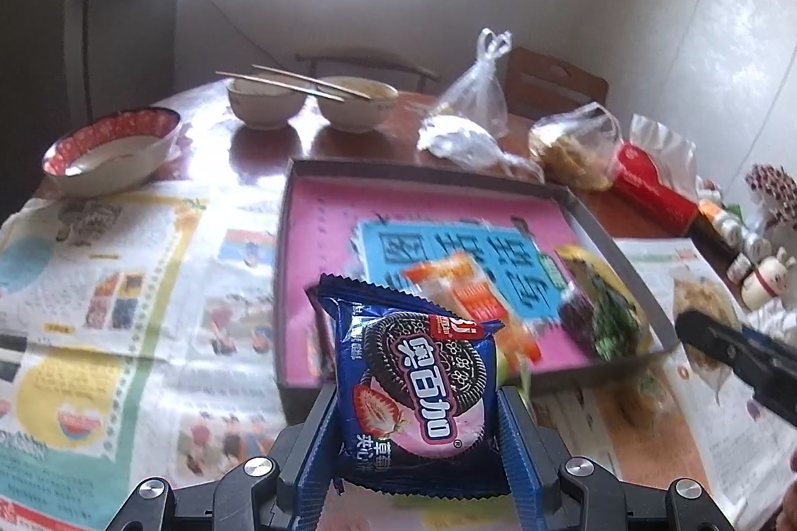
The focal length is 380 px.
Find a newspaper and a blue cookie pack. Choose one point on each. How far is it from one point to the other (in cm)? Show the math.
Newspaper: at (107, 348), depth ≈ 17.6 cm
Blue cookie pack: at (415, 368), depth ≈ 11.3 cm
Difference across the image ≈ 20.0 cm
Depth difference = 17.6 − 11.3 = 6.3 cm
Total distance = √(difference across the image² + depth difference²) = √(20.0² + 6.3²) = 21.0 cm
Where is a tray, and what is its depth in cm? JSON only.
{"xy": [347, 191], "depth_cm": 33.1}
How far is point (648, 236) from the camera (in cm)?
48.0
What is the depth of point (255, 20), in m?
0.903
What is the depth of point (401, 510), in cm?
17.1
